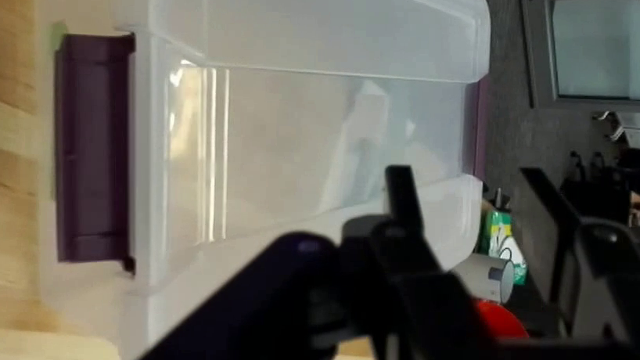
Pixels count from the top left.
Query: Say the depth of point (x=454, y=49). [millimetres]
Result: Around 510 millimetres
Query: How far away does point (x=178, y=282) sit from the point where this was shot? [millimetres]
Result: Around 286 millimetres
Query: How far from point (x=133, y=310) is point (x=5, y=128)? [millimetres]
Result: Around 168 millimetres
Query: Is point (x=435, y=21) nearer the camera than point (x=28, y=12), or is it the reverse?
Result: Point (x=28, y=12)
Query: If you measured straight from point (x=178, y=282) to point (x=454, y=49) with a ruler, what would you get? [millimetres]
Result: Around 339 millimetres
Query: Measure point (x=435, y=21) to point (x=292, y=238), straight line. [millimetres]
Result: Around 388 millimetres
Query: What depth does the camera see point (x=133, y=310) at? [millimetres]
Result: Around 274 millimetres
